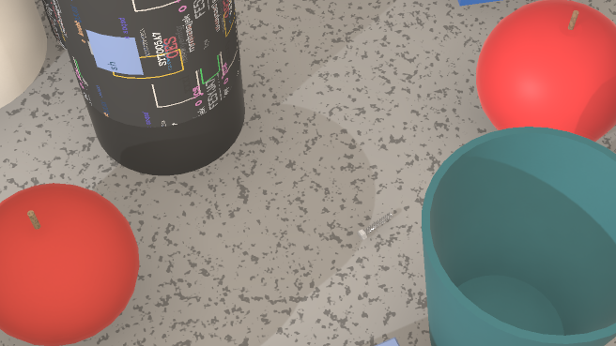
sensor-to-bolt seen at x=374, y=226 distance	427 mm
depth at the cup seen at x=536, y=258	395 mm
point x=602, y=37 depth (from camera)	408 mm
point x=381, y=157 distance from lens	452 mm
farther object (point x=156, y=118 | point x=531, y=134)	point x=156, y=118
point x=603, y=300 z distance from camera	360 mm
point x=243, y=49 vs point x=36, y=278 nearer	point x=36, y=278
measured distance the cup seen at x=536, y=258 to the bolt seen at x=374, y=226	77 mm
